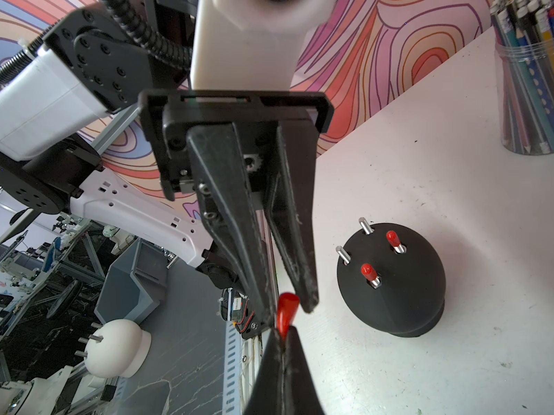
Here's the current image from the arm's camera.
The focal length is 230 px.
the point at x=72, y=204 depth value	0.325 m
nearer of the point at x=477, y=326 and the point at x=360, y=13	the point at x=477, y=326
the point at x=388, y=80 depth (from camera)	0.599 m
